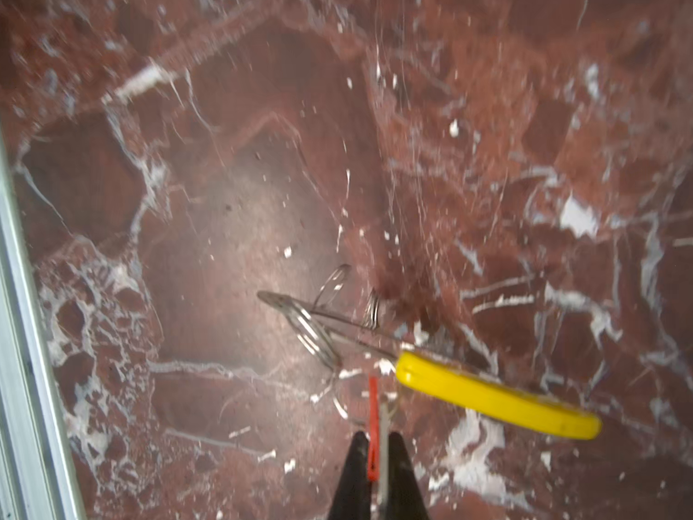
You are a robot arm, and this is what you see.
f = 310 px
Can you tell if point (350, 494) is closer to the camera than point (251, 347)? (yes/no) Yes.
How far is it from point (635, 170) over to point (251, 347)? No need to be exact. Tell me briefly. Measured in 3D, the distance from point (635, 170) to point (251, 347) is 23 cm.
Give the 3D distance separating point (350, 494) and point (143, 191). No need to be exact. Tell me briefly. The distance from point (350, 494) to point (143, 191) is 21 cm.
